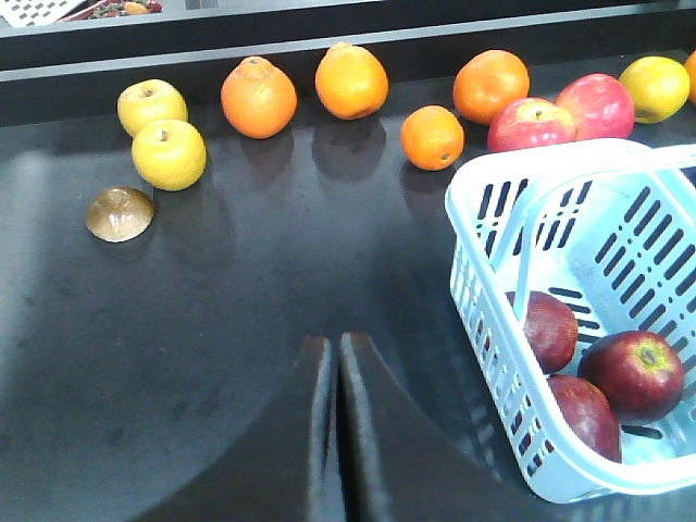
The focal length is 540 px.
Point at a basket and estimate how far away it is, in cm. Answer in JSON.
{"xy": [583, 222], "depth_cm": 53.0}
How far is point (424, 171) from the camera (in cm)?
65.9
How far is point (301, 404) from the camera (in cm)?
8.7
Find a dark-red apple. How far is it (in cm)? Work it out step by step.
Location: (632, 364)
Endpoints: (608, 398), (667, 344)
Apparent size = √((667 − 608)² + (398 − 344)²) = 80 px
Real size ≈ 6.3 cm
Depth = focal length × real size / apparent size = 540 × 6.3 / 80 = 42.5 cm
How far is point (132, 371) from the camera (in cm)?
49.4
